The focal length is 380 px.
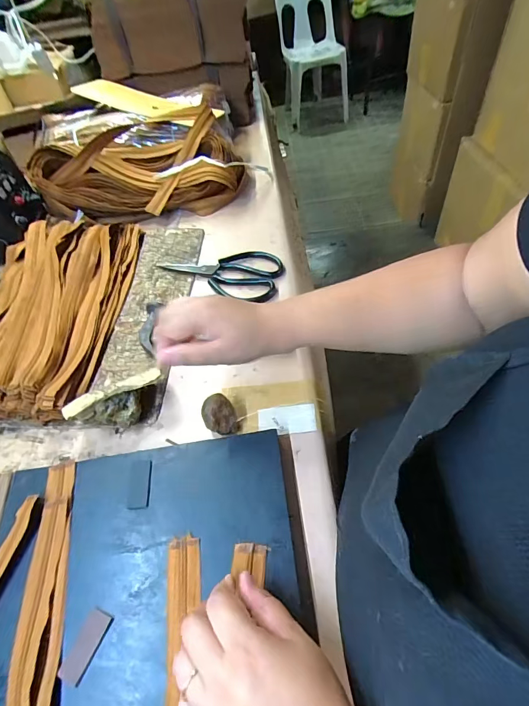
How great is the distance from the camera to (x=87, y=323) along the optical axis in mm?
547

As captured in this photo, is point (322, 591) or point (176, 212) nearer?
point (322, 591)

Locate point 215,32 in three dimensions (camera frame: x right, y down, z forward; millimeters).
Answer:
(-104, -682, 802)

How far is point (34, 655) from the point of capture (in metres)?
0.308

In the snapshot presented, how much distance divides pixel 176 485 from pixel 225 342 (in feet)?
0.532

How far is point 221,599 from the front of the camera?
273mm

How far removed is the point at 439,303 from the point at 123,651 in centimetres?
41.2

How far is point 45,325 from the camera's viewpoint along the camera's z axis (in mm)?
537

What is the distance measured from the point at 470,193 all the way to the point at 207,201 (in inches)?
45.22

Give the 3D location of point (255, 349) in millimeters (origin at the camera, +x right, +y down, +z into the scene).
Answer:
(-9, -3, 373)

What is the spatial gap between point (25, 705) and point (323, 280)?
1632 millimetres

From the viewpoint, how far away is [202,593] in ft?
1.065

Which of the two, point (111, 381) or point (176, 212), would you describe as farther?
point (176, 212)

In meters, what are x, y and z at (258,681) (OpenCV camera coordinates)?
(-0.003, 0.201, 0.231)

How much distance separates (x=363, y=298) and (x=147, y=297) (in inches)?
14.14

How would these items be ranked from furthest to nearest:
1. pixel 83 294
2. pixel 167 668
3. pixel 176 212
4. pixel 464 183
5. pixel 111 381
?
pixel 464 183, pixel 176 212, pixel 83 294, pixel 111 381, pixel 167 668

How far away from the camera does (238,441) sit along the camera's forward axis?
0.416 meters

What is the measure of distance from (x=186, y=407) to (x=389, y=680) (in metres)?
0.347

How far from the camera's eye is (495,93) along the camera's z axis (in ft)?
4.397

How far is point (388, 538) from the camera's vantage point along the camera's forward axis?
0.177 meters

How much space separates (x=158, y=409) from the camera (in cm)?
47.7

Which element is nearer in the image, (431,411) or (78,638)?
(431,411)

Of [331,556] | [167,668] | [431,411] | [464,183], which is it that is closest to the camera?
[431,411]
